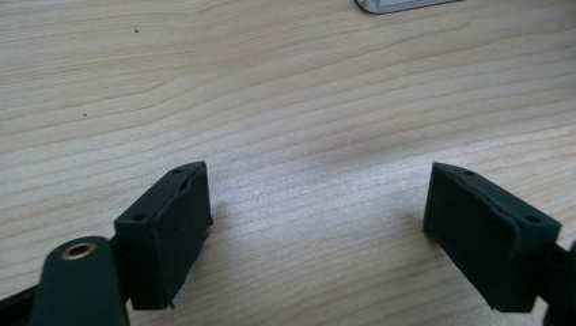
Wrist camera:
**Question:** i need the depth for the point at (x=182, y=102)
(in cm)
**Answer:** About 13.1 cm

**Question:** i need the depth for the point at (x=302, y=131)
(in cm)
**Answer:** About 12.4 cm

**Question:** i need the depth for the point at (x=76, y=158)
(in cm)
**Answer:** About 11.8 cm

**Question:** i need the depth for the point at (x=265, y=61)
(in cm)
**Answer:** About 14.3 cm

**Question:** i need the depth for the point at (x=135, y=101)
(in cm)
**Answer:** About 13.2 cm

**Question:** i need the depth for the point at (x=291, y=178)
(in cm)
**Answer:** About 11.3 cm

